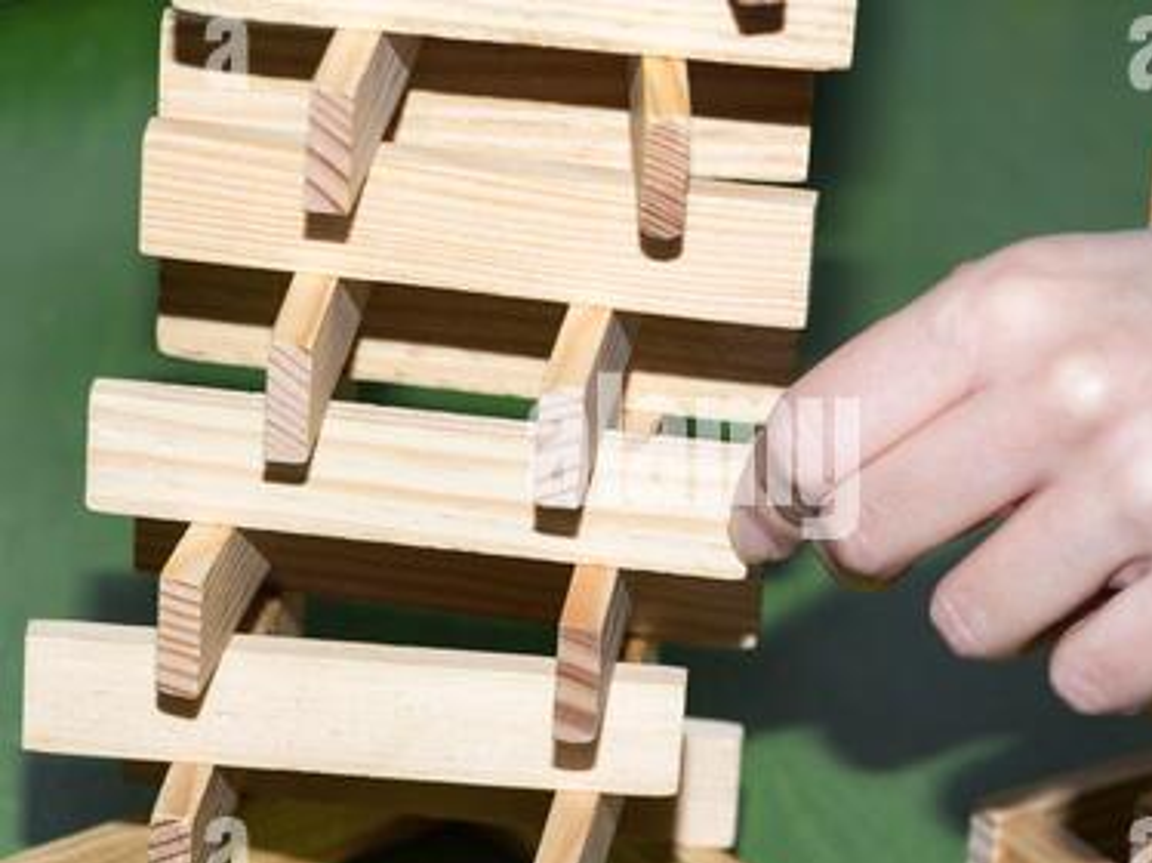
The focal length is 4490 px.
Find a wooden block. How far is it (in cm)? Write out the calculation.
Position in the image: (482, 226)
Endpoints: (149, 189), (808, 263)
Apparent size = sqrt((808 - 149)^2 + (263 - 189)^2) = 663 px
True size: about 11.7 cm
Depth = focal length * true size / apparent size = 4490 * 11.7 / 663 = 79.2 cm
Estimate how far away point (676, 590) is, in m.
0.85
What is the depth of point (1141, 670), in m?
0.72
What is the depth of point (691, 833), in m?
0.90
